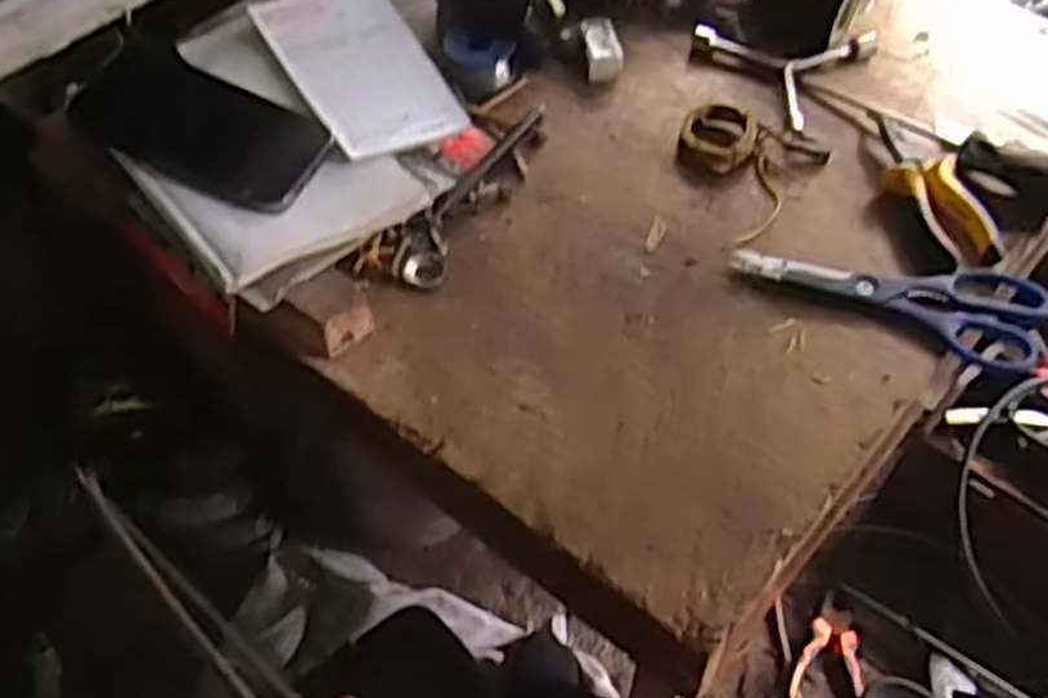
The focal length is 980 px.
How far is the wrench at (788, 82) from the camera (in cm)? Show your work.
Edge pixels: (690, 46), (875, 52)
True size across the view ≈ 14.8 cm
Size in the image = √((875 - 690)² + (52 - 46)²) = 185 px
Depth = focal length · true size / size in the image = 980 · 14.8 / 185 = 78.4 cm
